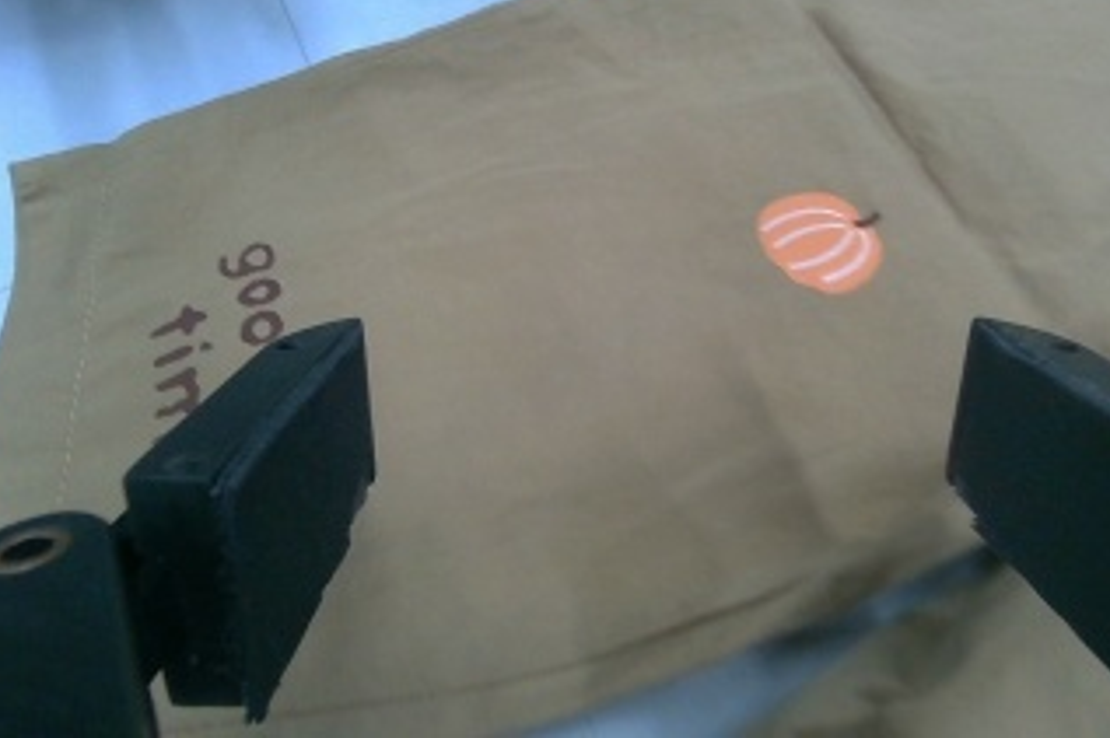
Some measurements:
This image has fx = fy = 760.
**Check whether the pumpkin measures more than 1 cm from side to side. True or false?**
True

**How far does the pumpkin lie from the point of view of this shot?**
The camera is 16.7 cm from the pumpkin.

